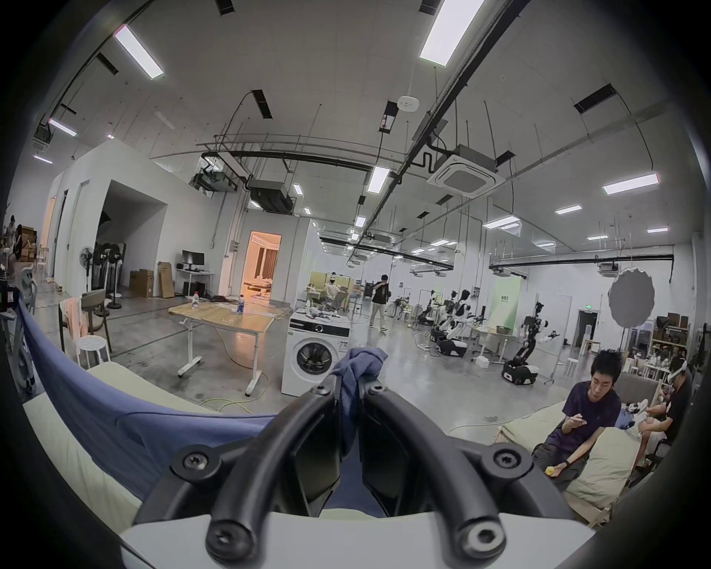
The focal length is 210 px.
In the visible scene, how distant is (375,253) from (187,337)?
722.4 cm

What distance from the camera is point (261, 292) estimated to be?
7.023 m

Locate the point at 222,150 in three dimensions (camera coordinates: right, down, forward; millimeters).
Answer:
(-2737, -2763, 3193)

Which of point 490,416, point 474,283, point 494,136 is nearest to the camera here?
point 490,416

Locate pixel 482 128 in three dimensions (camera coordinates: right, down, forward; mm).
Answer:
(2896, -3569, 3332)

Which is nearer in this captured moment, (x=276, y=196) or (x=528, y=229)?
(x=276, y=196)

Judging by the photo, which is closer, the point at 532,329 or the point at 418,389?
the point at 418,389

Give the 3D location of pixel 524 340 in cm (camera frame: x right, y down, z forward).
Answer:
(316.0, 103.6, 301.2)

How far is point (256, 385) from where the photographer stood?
1911 mm

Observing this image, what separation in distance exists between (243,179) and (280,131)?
1.795 m

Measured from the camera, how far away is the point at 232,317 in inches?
70.38

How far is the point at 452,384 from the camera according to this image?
2.818 meters

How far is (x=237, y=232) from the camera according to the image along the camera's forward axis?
615.8 centimetres

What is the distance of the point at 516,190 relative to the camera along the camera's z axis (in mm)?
5024

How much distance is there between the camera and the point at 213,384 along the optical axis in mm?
1638

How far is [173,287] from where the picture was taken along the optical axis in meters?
4.342

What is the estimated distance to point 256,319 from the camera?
6.430 feet

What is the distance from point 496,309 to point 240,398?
18.464 ft

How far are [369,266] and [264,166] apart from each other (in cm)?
561.4

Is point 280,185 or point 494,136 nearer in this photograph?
point 494,136

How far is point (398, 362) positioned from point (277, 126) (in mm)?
6712

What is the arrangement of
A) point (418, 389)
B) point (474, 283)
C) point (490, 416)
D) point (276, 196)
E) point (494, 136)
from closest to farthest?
point (490, 416) < point (418, 389) < point (494, 136) < point (276, 196) < point (474, 283)

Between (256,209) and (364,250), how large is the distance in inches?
178.29
